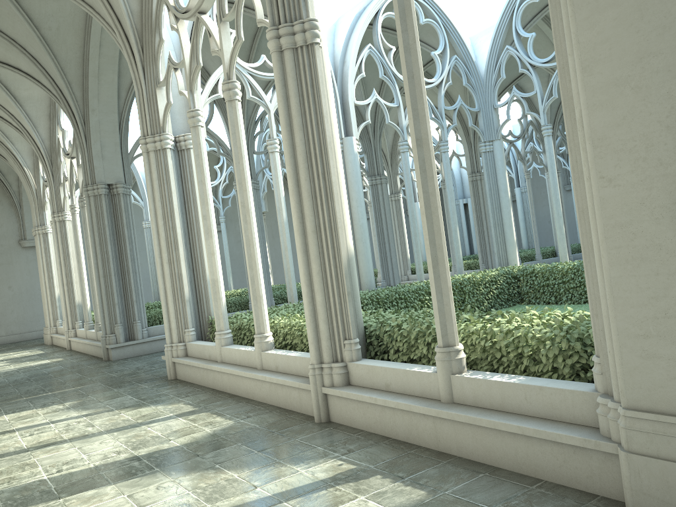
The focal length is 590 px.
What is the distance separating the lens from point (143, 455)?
220 inches

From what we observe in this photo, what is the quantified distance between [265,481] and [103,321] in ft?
33.8

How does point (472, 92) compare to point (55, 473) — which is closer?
point (55, 473)

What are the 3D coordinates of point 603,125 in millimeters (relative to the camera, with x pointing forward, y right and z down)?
(3218, 1457, -706)

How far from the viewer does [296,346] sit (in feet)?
25.1

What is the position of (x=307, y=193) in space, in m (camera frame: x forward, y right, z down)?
(5.96, -0.31, -0.62)

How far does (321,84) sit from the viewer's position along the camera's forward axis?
592 centimetres

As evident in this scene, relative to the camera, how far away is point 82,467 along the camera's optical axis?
5455 millimetres

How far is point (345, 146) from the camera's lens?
11912mm

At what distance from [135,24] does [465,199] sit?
25.0m

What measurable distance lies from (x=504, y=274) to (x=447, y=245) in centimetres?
2499

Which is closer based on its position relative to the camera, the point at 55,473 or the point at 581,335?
the point at 581,335

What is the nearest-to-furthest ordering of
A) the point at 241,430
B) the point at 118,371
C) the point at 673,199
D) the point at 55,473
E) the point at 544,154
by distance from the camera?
the point at 673,199
the point at 55,473
the point at 241,430
the point at 118,371
the point at 544,154

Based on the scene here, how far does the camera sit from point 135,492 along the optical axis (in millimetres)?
4627

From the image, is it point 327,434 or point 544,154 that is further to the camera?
point 544,154

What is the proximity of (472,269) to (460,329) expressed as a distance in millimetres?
17802

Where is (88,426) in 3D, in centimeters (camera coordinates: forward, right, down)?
(712, -303, 210)

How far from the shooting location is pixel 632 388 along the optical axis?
10.6 feet

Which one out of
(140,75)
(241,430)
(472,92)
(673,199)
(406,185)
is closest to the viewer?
(673,199)

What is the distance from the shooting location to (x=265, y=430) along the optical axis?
5.93 m

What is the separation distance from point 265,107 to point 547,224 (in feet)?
85.8

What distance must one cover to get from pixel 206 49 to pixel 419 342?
11.8 meters

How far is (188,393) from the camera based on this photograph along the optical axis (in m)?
8.38
